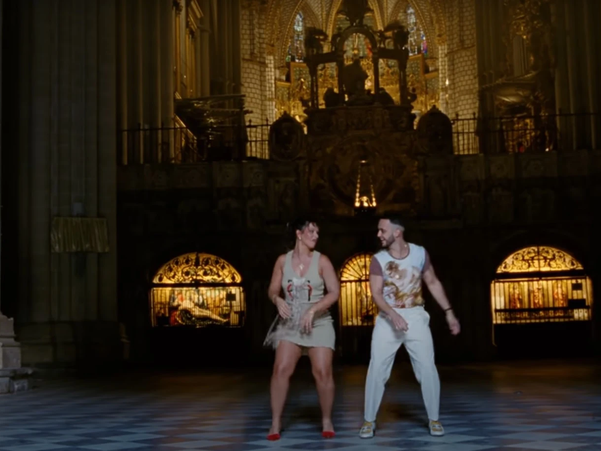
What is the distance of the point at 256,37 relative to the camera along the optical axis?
174 feet

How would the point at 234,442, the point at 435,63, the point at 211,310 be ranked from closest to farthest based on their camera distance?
the point at 234,442
the point at 211,310
the point at 435,63

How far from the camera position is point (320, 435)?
347 inches

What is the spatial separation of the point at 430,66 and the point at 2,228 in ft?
129

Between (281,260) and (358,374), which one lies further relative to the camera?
(358,374)

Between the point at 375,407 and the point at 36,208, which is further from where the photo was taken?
the point at 36,208

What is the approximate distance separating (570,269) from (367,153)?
19.5 ft

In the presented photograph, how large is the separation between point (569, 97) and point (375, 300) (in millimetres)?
23105

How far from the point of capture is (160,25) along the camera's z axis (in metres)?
31.6

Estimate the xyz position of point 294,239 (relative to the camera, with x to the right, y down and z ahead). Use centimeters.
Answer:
(-5, 12, 879)

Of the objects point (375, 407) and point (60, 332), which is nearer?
point (375, 407)

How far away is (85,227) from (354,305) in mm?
8422

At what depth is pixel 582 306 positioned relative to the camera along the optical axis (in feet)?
86.4

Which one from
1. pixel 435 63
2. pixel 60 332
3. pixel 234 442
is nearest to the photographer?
pixel 234 442

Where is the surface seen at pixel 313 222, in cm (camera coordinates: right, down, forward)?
(11, -2, 887)

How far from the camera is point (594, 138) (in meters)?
26.8

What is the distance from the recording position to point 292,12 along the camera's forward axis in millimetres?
57500

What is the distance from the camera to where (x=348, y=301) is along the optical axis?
89.5 ft

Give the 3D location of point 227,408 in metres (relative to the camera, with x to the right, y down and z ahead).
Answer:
(-0.85, 2.13, 12.37)

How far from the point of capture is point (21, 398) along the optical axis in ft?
47.6

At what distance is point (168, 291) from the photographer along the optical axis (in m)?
27.2

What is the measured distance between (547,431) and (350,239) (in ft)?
60.3

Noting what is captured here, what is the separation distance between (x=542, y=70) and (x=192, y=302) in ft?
42.4
